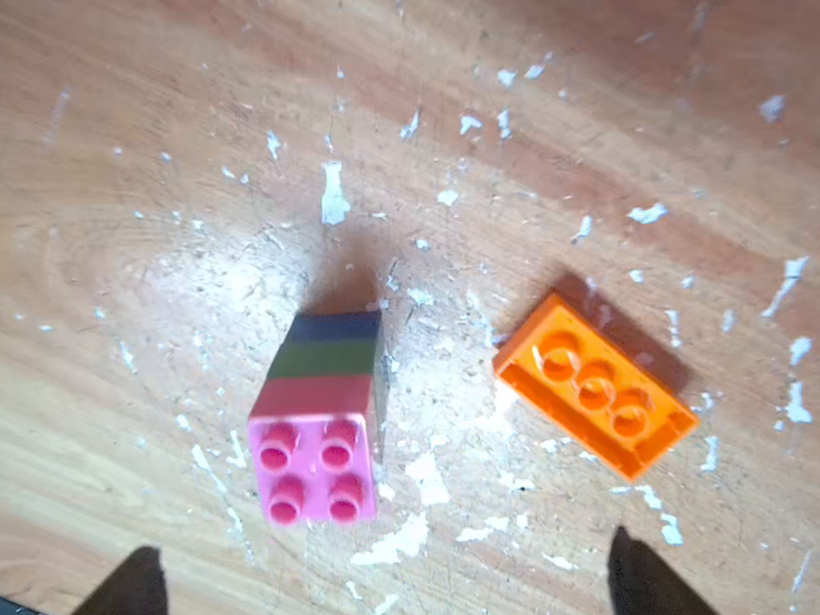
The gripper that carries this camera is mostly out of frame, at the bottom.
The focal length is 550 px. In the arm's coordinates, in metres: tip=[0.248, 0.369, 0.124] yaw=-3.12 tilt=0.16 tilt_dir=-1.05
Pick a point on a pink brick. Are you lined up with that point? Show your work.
Pink brick: pixel (310, 426)
Going straight down, the gripper lands at: (417, 309)
Gap right in the image ≈ -0.026 m
Gap up in the image ≈ -0.006 m
Image right, in the arm's axes = (cos(yaw), sin(yaw)) = (cos(-3.12), sin(-3.12)) = (-1.000, -0.022)
Image up, in the arm's axes = (-sin(yaw), cos(yaw)) = (0.022, -1.000)
Move = gap right * image right + gap up * image up = -0.026 * (-1.000, -0.022) + (-0.006) * (0.022, -1.000) = (0.026, 0.007) m
Target = tip + move = (0.248, 0.369) + (0.026, 0.007) = (0.274, 0.376) m
Length of the move = sqrt(0.026^2 + 0.007^2) = 0.027 m
Lined up (within 0.02 m)? 0.027 >= 0.02, so no
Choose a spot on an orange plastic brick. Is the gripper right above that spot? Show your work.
Orange plastic brick: pixel (574, 375)
Going straight down, the gripper lands at: (417, 309)
Gap right in the image ≈ 0.054 m
Gap up in the image ≈ -0.015 m
Image right, in the arm's axes = (cos(yaw), sin(yaw)) = (cos(-3.12), sin(-3.12)) = (-1.000, -0.022)
Image up, in the arm's axes = (-sin(yaw), cos(yaw)) = (0.022, -1.000)
Move = gap right * image right + gap up * image up = 0.054 * (-1.000, -0.022) + (-0.015) * (0.022, -1.000) = (-0.054, 0.014) m
Target = tip + move = (0.248, 0.369) + (-0.054, 0.014) = (0.194, 0.383) m
Length of the move = sqrt((-0.054)^2 + 0.014^2) = 0.056 m
Lined up (within 0.02 m)? 0.056 >= 0.02, so no
